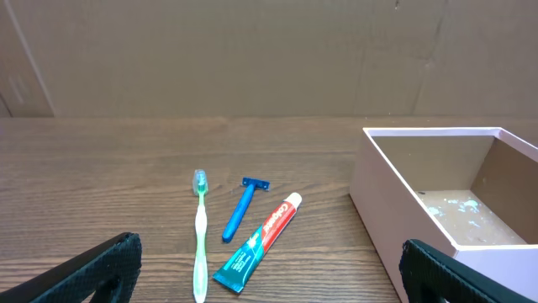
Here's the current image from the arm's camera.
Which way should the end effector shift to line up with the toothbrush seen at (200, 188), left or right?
Left
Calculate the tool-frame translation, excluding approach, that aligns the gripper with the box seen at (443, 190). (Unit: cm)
Right by 25.3 cm, then down by 15.0 cm
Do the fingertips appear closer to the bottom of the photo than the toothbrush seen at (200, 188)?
Yes
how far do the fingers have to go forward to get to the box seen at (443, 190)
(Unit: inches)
About 10.2 in
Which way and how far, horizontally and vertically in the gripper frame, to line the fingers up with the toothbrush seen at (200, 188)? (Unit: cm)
Left by 9.4 cm, then down by 13.6 cm
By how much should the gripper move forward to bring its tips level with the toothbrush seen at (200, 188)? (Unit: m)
About 0.242 m
